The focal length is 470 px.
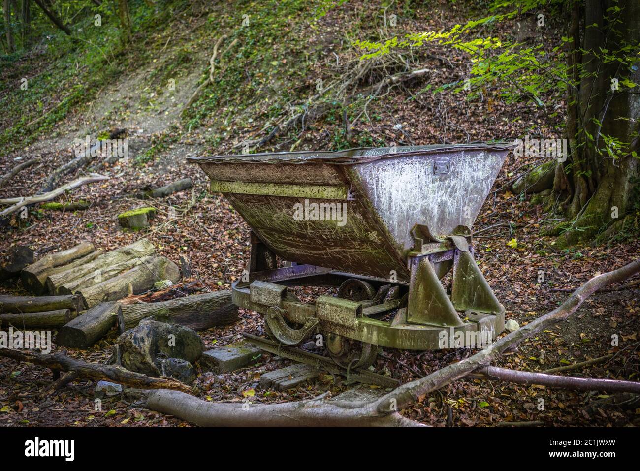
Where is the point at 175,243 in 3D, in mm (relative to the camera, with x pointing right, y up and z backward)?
(-2698, -156, -8844)

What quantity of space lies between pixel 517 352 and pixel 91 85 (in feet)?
58.9

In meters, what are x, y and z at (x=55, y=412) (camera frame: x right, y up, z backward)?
(-2.40, -1.61, -4.30)

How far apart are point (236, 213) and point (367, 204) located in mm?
6152

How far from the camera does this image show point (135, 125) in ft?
47.8

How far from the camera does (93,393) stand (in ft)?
15.3

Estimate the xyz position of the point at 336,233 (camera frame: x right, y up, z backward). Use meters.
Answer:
(0.16, 0.02, -4.53)

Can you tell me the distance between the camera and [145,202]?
10.4 m

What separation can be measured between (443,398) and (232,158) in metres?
3.08

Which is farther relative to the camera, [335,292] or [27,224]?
[27,224]

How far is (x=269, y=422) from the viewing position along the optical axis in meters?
3.33

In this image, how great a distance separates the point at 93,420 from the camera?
4.13 meters

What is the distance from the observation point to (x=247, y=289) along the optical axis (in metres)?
5.63

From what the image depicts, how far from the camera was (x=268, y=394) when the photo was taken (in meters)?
4.57

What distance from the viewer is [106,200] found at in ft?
35.4

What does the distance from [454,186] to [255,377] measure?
111 inches

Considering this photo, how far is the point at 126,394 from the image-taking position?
455 cm

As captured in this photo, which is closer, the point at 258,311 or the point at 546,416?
the point at 546,416

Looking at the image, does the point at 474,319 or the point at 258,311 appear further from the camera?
the point at 258,311

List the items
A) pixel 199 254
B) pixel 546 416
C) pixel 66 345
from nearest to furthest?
pixel 546 416 → pixel 66 345 → pixel 199 254

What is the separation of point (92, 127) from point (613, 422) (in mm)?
15909

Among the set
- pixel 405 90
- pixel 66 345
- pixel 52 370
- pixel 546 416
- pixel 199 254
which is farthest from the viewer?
pixel 405 90
